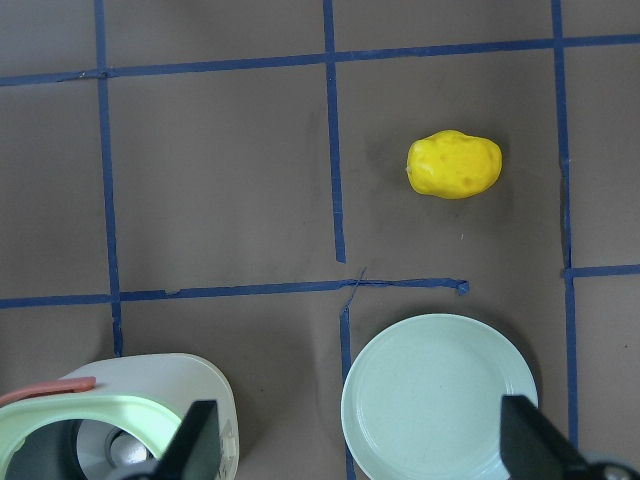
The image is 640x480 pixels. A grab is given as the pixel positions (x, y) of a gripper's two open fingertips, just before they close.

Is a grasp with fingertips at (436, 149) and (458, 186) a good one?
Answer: No

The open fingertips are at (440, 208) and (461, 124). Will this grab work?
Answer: Yes

